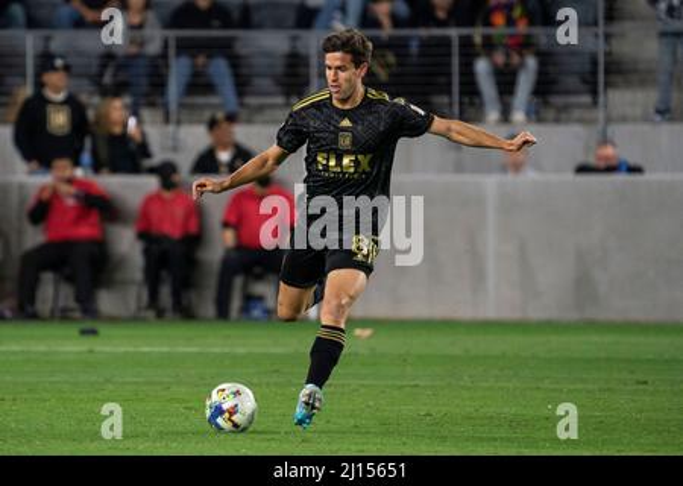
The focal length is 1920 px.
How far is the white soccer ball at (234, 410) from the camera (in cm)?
1125.0
